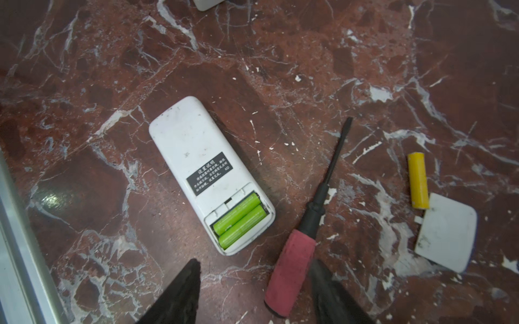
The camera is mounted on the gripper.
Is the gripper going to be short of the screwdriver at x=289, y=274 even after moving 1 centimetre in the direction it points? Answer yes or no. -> Yes
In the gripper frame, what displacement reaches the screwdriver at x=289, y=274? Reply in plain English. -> Using the gripper's own axes, the move from the fingertips to the screwdriver at x=289, y=274 is 2.8 centimetres right, 3.9 centimetres down and 2.2 centimetres forward.
